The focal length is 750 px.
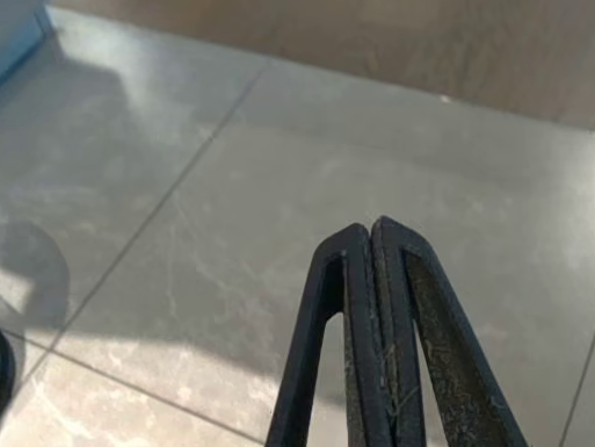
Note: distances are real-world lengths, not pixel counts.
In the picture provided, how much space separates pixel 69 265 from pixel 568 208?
2.125ft

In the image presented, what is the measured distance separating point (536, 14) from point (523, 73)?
0.480 ft

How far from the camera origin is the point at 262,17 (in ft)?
4.133

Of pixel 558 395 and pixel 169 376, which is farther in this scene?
pixel 169 376

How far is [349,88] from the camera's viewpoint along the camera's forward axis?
1.123 metres

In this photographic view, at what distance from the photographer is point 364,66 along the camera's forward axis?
1.157 meters

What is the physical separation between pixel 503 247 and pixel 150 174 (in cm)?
49.5

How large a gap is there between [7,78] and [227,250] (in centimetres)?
54.5

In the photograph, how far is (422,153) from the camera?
1.025m

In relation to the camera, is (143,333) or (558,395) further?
(143,333)

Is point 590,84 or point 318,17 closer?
point 590,84

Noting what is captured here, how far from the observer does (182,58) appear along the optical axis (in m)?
1.215

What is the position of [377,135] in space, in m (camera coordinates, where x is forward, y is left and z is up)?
(1.057, -0.112, 0.121)

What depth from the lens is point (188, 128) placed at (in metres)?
1.111

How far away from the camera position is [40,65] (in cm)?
124.9

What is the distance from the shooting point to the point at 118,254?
97.2 cm

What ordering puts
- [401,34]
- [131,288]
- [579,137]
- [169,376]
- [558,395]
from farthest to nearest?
[401,34] > [579,137] > [131,288] > [169,376] > [558,395]

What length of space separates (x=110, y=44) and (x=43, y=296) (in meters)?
0.499

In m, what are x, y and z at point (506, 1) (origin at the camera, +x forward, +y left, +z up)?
(1.223, -0.338, 0.356)

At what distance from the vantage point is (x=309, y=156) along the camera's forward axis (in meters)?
1.046

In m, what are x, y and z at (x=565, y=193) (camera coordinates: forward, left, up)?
(0.951, -0.344, 0.037)

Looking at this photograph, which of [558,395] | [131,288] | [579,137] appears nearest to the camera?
[558,395]

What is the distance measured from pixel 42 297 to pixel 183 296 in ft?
0.607
